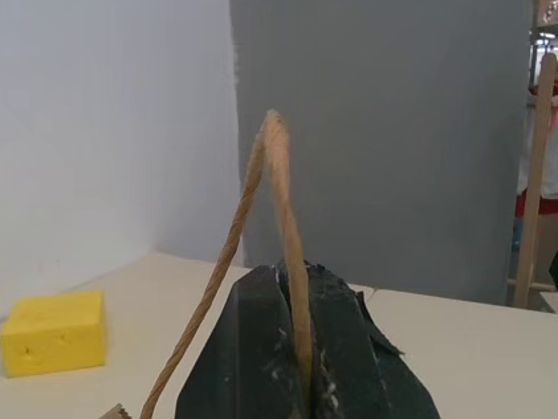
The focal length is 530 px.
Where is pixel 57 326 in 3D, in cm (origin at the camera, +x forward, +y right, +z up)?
(50.0, -21.9, -11.6)

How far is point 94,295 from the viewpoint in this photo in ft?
1.88

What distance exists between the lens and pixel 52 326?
500 mm

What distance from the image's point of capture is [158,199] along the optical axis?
85.0cm

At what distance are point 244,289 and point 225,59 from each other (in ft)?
3.05

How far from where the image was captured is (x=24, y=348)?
0.49 metres

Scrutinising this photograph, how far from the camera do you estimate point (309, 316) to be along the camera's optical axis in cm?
6.9

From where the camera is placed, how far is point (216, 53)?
0.93 metres

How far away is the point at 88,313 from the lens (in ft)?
1.72

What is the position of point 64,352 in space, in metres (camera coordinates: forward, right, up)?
(0.504, -0.215, -0.142)

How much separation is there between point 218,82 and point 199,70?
5.6 cm

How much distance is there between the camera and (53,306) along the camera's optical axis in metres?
0.54

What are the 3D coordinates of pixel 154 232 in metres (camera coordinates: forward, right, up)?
(0.850, -0.205, -0.038)

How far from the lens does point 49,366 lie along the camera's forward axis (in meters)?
0.50
